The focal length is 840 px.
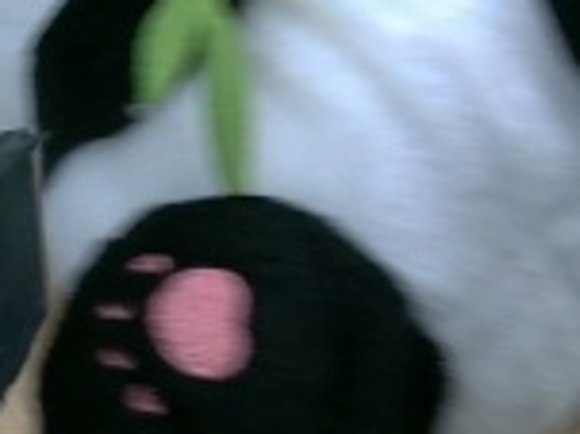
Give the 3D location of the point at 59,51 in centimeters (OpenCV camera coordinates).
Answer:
(-4.4, -3.2, 15.7)

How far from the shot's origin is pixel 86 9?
0.509 feet

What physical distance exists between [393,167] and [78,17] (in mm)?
67

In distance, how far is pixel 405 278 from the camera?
0.449ft

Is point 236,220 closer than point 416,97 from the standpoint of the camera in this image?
Yes

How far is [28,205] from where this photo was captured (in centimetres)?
8.9

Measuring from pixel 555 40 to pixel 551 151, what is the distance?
0.065 feet

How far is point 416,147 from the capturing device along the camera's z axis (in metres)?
0.137

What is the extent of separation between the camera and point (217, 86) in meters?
0.136

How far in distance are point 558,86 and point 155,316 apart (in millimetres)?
83

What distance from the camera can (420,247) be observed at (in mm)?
138

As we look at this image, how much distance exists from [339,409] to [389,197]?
41mm

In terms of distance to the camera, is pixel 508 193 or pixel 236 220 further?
pixel 508 193

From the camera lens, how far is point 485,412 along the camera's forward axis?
15.4 centimetres

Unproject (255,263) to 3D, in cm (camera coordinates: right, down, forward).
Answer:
(-0.5, 0.6, 11.1)

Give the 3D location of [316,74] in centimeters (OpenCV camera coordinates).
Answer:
(0.5, -2.4, 14.1)

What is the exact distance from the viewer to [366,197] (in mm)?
137

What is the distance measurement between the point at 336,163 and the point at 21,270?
0.207 feet

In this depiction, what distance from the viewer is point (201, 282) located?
0.109m
